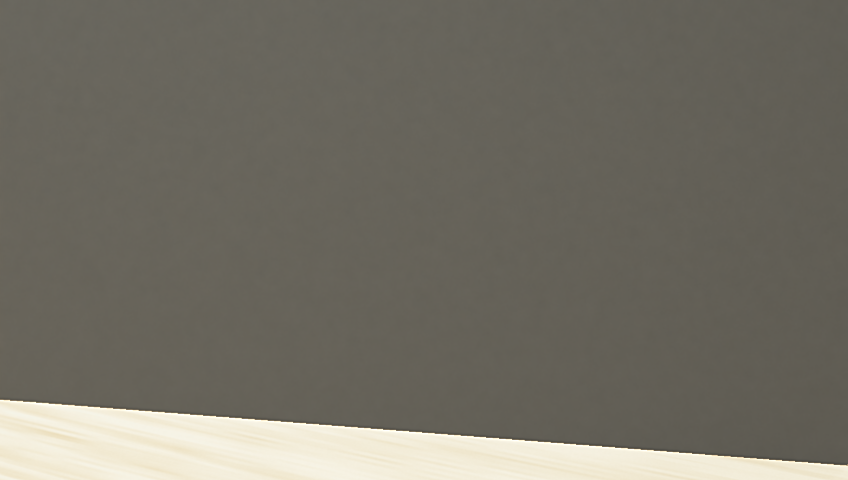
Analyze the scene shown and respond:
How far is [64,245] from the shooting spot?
391mm

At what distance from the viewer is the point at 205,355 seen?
0.399m

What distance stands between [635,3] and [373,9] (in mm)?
87

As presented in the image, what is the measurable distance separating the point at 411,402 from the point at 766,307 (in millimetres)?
141

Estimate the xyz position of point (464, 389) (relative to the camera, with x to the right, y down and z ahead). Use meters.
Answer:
(0.016, 0.059, 0.380)

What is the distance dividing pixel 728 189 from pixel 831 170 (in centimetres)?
3.3

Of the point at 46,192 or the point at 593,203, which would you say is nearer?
the point at 593,203

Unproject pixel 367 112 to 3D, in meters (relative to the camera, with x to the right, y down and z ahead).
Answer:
(-0.020, -0.045, 0.340)

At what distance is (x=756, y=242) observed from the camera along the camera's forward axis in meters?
0.331

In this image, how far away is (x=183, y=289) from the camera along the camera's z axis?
388 millimetres

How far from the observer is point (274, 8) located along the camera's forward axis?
332mm

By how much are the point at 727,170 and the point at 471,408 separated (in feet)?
0.449

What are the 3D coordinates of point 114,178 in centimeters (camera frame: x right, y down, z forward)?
(-12.0, -2.4, 37.3)

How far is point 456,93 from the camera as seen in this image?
331 mm

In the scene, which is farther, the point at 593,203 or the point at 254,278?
the point at 254,278

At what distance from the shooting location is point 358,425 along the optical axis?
0.398m

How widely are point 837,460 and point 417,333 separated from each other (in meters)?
0.165

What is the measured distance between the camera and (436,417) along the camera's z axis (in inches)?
15.30

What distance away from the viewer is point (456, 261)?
1.174 ft

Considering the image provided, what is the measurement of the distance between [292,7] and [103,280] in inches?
5.68
